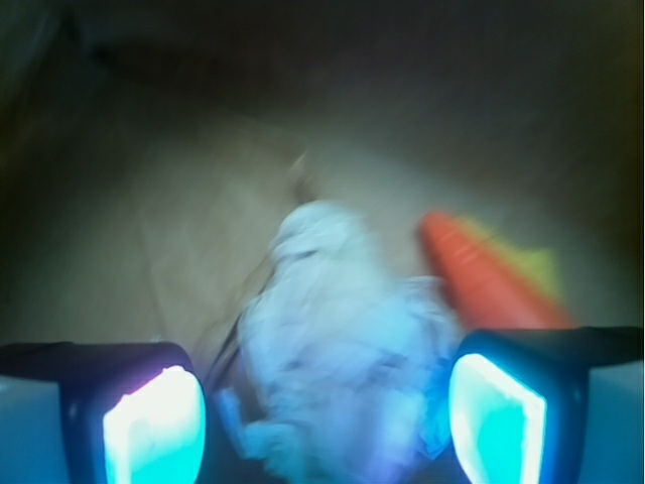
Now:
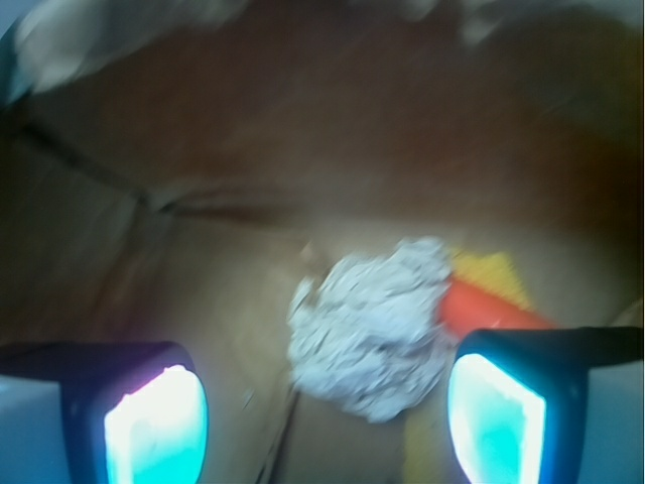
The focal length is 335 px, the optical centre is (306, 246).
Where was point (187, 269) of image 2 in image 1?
[122, 166]
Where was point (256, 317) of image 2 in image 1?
[210, 262]
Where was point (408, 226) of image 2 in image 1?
[451, 199]
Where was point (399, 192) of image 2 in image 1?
[456, 150]
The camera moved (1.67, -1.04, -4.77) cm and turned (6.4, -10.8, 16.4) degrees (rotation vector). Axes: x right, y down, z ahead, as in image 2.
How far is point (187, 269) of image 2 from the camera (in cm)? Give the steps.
Match in image 1: (122, 166)
Lens distortion: small
Without the rotation = (122, 166) rotated by (-6.4, 10.8, -16.4) degrees = (190, 250)
Disparity in y = 250 - 269 = -19 px
Pixels from centre = 250 - 246 = 4 px
Depth = (focal length * move down - pixels from centre * move ahead) / disparity = (335 * (-1.04) - 4 * (-4.77)) / (-19) = (-348.4 - (-19.08)) / (-19) = -329.32 / (-19) = 17.3 cm
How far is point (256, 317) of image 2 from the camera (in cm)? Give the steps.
Match in image 1: (210, 262)
Lens distortion: small
Without the rotation = (210, 262) rotated by (-6.4, 10.8, -16.4) degrees = (287, 316)
Disparity in x = 287 - 256 = 31 px
Pixels from centre = 287 - 306 = -19 px
Depth = (focal length * move right - pixels from centre * move ahead) / disparity = (335 * 1.67 - (-19) * (-4.77)) / 31 = (559.45 - 90.63) / 31 = 468.82 / 31 = 15.1 cm
